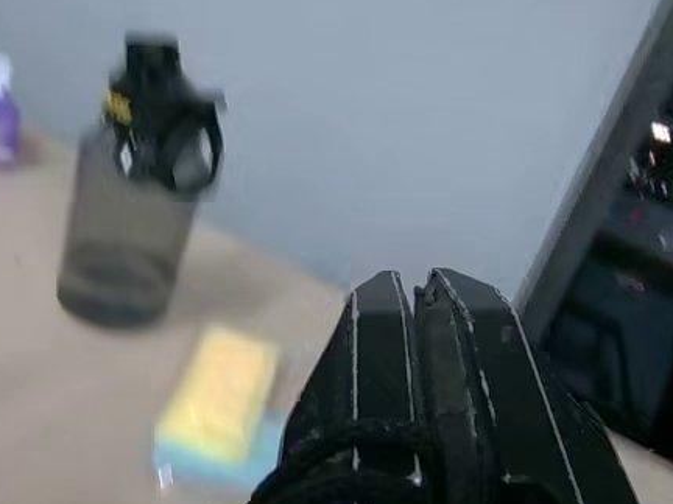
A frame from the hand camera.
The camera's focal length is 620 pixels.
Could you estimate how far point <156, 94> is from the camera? Depth: 38.1 cm.
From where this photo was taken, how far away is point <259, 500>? Looks like 6.3 cm.
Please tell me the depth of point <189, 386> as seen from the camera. Looks like 38.2 cm.
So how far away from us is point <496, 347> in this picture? Roughly 7.0 cm.
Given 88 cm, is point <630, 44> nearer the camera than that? yes
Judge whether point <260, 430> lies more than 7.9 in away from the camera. yes
